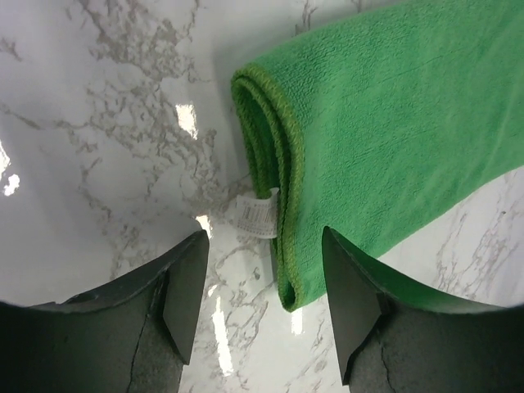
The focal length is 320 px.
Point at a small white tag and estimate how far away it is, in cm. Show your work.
Position in the image: (255, 220)
Edge pixels: (235, 211), (277, 214)
Span in the image = sqrt((277 - 235)^2 + (214 - 211)^2) = 42 px
Real span ≈ 1.9 cm
Depth = focal length * real span / span in the image = 320 * 1.9 / 42 = 14.5 cm
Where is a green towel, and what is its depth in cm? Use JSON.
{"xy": [386, 112], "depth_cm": 16.0}
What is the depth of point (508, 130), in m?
0.233
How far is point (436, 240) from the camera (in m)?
0.278
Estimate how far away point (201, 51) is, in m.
0.123
